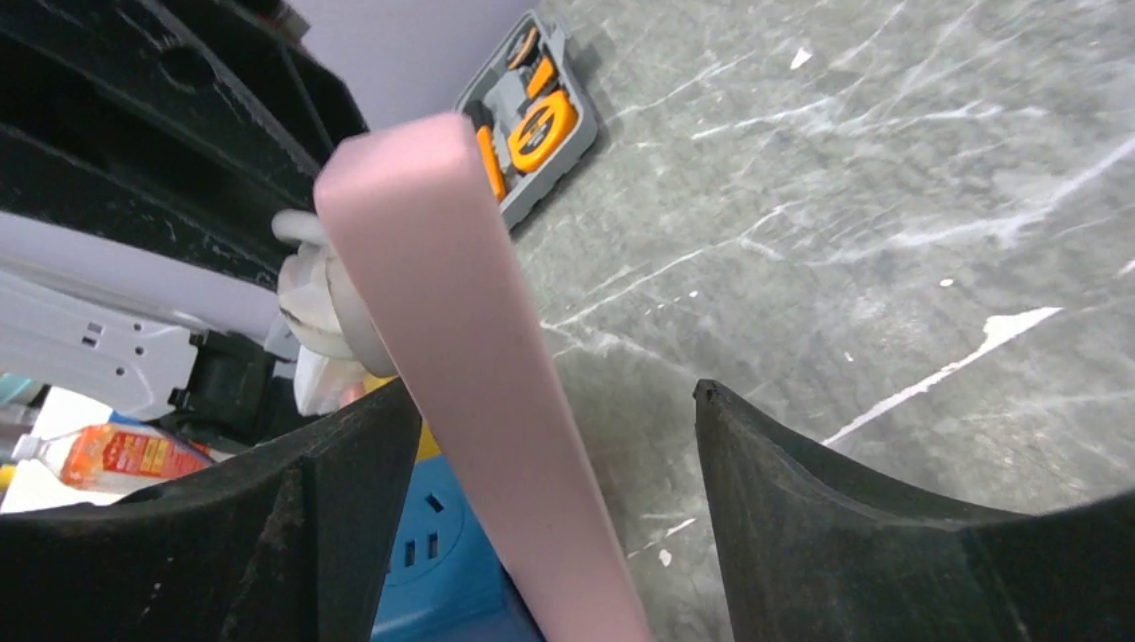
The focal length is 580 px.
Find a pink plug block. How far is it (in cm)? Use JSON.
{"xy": [407, 207], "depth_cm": 9.4}
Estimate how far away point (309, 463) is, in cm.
8.9
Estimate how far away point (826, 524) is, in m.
0.071
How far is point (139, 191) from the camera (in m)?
0.122
